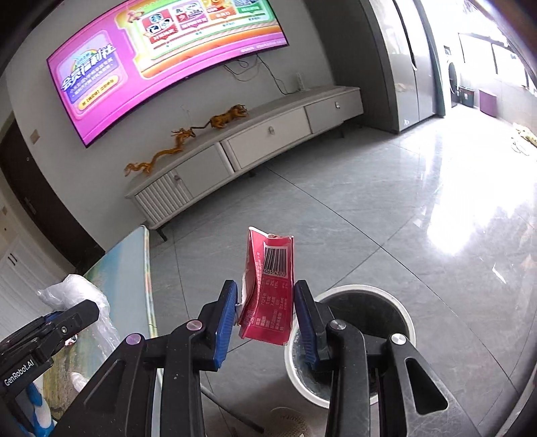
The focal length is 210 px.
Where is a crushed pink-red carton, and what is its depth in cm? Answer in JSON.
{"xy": [265, 308], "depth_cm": 11.7}
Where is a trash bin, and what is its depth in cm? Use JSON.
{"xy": [370, 308], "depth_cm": 38.4}
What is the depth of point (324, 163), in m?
1.226
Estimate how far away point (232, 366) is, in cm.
58.0
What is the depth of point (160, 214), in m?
1.130
